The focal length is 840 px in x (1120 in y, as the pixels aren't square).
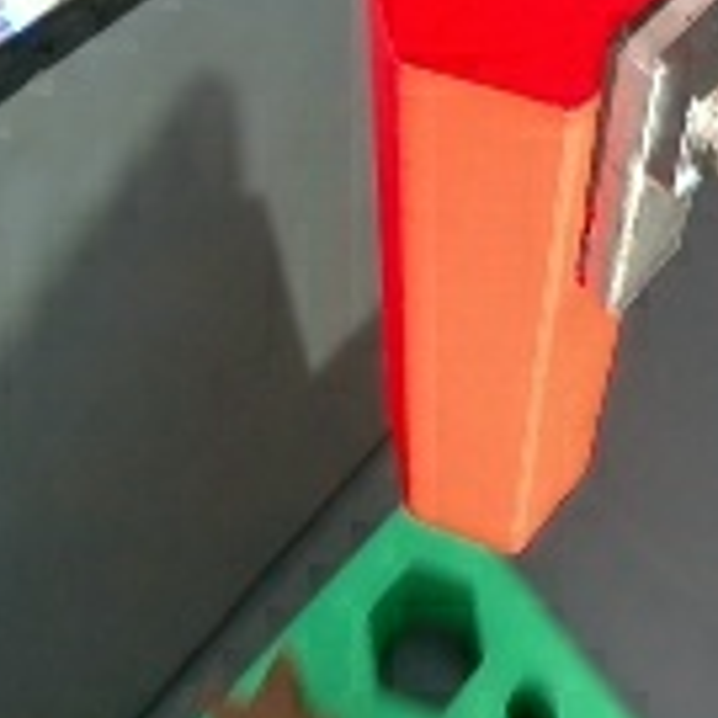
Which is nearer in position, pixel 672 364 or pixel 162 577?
pixel 162 577

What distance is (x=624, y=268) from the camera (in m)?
0.113

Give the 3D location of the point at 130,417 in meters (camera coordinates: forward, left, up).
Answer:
(0.405, 0.105, -0.020)

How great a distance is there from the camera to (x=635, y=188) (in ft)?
0.340

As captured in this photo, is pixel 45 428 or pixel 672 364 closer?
pixel 45 428

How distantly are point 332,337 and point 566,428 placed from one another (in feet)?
0.970

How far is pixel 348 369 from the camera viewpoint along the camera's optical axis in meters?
0.454

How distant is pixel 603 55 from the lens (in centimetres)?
10.8

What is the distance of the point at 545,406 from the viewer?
0.143 metres

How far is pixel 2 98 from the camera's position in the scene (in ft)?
1.273

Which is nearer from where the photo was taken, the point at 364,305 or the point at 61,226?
the point at 61,226

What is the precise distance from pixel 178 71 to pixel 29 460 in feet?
0.491

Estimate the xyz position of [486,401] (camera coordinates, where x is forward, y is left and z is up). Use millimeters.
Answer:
(146, -23, -6)

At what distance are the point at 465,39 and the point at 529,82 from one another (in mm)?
11

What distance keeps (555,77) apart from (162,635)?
0.353 metres

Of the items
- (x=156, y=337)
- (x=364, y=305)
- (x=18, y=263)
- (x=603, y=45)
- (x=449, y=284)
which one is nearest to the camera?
(x=603, y=45)

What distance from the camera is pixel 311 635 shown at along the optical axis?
375mm

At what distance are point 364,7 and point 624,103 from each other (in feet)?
1.217

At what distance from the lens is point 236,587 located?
431 mm

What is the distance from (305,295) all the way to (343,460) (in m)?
0.070

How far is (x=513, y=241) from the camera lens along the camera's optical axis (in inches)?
4.75

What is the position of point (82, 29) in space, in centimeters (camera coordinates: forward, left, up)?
(43.4, 13.8, 12.5)

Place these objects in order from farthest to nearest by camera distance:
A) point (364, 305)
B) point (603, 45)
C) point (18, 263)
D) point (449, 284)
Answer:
point (364, 305) > point (18, 263) > point (449, 284) > point (603, 45)
